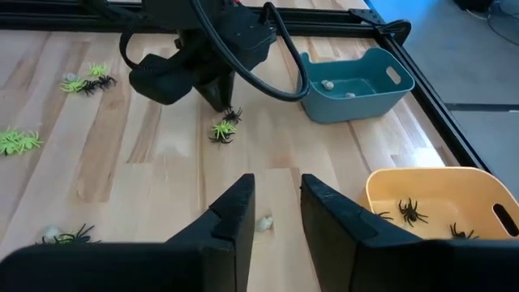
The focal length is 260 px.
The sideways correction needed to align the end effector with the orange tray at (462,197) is 22.5 cm right.
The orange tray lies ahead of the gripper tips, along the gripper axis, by 16.4 cm.
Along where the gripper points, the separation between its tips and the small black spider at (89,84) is 28.9 cm.
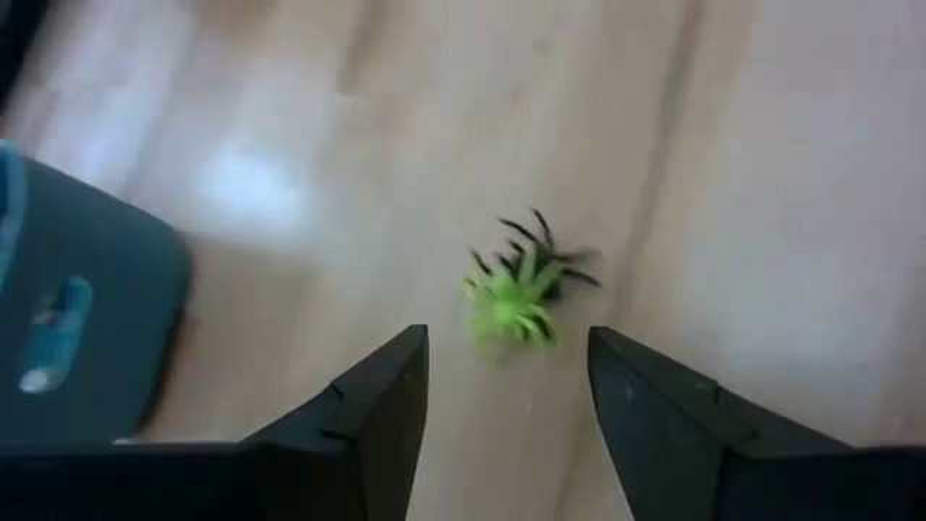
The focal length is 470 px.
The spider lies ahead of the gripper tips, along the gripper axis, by 1.9 cm.
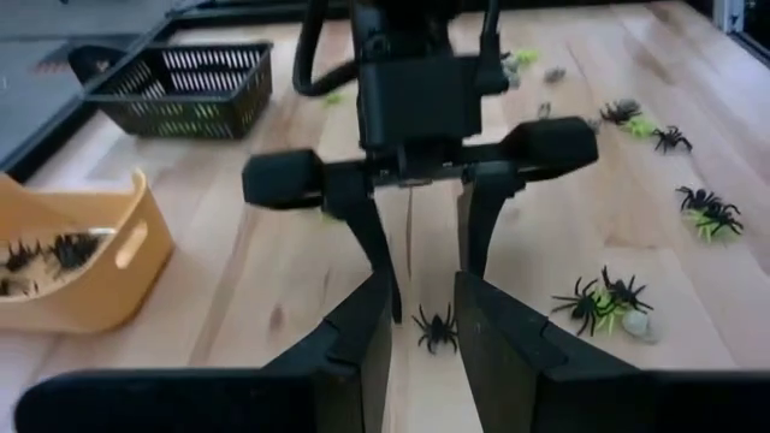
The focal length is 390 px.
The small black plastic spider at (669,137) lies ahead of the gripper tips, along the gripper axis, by 23.7 cm.
